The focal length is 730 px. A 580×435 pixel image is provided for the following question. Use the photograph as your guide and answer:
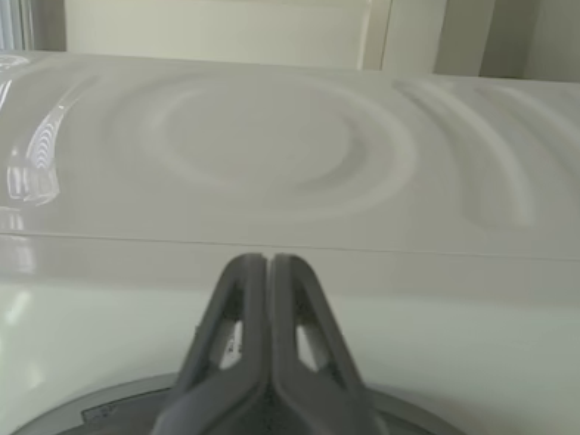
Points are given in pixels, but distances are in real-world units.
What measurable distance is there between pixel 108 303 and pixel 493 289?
0.690ft

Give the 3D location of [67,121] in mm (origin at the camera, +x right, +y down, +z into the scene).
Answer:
(-162, -71, 521)

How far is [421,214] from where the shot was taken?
45.4cm

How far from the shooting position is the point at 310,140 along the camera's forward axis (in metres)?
0.522

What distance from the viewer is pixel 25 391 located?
419 millimetres

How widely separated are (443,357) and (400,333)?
0.030 m

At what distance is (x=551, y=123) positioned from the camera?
596 mm

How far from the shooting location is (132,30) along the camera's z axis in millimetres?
1136

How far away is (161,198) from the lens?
448mm

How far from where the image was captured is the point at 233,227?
1.411 feet

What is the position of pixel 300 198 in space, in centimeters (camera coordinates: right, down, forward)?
(0.7, -1.3, 46.1)

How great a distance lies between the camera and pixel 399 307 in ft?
1.323

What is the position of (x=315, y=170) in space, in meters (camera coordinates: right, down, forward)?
(0.017, -0.033, 0.491)

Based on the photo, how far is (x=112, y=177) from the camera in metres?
0.463

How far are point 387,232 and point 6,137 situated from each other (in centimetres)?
27.5

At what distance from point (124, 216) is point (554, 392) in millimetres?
269
